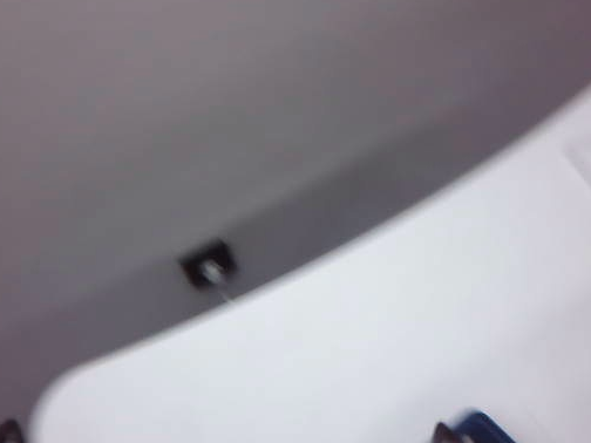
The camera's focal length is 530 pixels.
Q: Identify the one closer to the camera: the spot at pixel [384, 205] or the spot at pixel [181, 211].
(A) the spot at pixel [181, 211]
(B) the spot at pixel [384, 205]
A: A
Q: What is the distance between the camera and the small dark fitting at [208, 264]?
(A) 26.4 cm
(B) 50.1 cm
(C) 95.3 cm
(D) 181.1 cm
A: C
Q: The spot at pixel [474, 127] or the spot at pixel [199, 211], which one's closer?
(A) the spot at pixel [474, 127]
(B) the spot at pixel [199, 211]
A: B
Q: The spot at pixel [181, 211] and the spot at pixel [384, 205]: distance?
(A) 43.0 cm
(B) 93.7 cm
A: A
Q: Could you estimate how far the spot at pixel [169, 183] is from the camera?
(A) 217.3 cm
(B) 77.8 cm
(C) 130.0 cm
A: B
